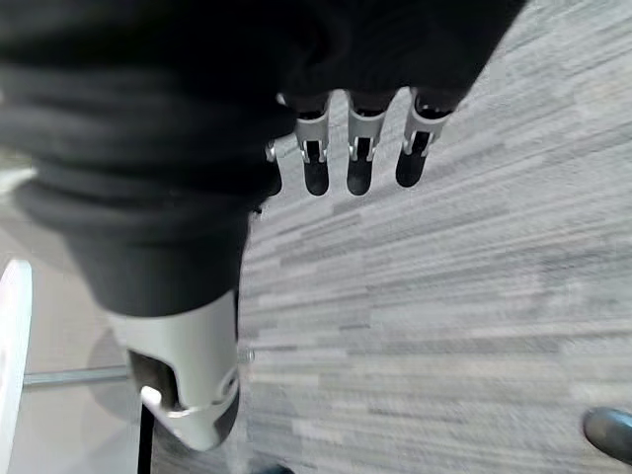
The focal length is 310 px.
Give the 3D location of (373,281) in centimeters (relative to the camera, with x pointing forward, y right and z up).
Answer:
(69.8, 16.3, -7.0)

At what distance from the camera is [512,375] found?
0.512 meters

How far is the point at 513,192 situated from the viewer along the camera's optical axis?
54.9 cm

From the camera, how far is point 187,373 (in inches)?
2.67

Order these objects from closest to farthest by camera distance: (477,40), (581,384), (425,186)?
(477,40) → (581,384) → (425,186)

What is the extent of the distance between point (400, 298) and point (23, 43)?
2.202 feet

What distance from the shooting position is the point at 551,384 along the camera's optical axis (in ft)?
1.572

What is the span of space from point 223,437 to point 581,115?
687 mm

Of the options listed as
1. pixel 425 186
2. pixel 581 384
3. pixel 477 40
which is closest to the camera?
pixel 477 40

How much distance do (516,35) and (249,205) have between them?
0.774m

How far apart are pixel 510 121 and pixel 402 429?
61.6 cm

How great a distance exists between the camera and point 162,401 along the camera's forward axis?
7.1cm

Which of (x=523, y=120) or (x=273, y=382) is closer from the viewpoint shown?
(x=523, y=120)

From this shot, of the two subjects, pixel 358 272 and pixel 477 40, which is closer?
pixel 477 40

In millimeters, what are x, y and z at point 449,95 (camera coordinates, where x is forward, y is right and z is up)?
(80, 38, 40)

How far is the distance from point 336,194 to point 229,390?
0.759 meters

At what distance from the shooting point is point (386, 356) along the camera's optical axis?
65.2 centimetres

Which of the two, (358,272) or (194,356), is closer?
(194,356)

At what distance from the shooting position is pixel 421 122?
11.7cm

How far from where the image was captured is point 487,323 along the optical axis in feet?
1.788

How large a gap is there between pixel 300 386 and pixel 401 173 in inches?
28.44

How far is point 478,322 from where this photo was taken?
0.553 metres

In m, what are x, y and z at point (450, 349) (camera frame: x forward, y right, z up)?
(0.575, 0.276, -0.182)
